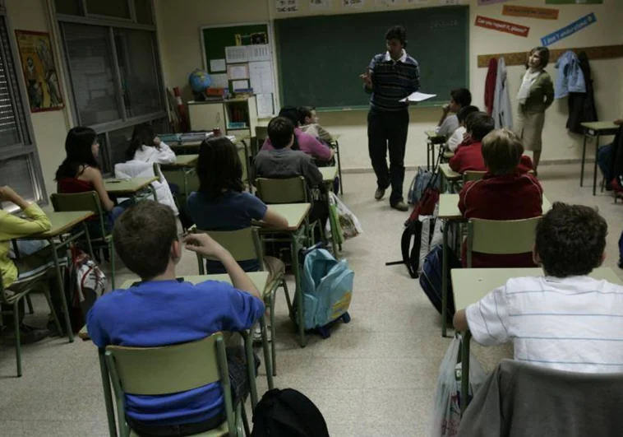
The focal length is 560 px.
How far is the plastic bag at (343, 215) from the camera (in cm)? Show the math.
Edges: (331, 191), (348, 239)
Physical size ≈ 39.0 cm
Size in the image = √((348 − 331)² + (239 − 191)²) = 51 px
Distance = focal length × physical size / size in the image = 560 × 39.0 / 51 = 428.2 cm
